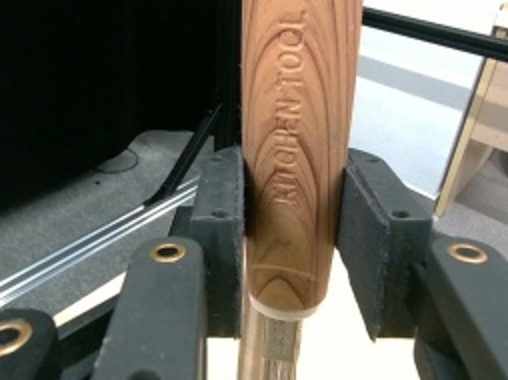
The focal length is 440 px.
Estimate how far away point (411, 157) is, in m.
1.482
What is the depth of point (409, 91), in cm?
139.4
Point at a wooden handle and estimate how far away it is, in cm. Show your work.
Location: (297, 117)
Edge pixels: (242, 112), (348, 118)
Size in the image = √((348 - 242)² + (118 - 112)²) = 106 px
Actual size ≈ 2.3 cm
Distance from the camera = focal length × actual size / size in the image = 440 × 2.3 / 106 = 9.5 cm
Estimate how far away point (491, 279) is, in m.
0.062
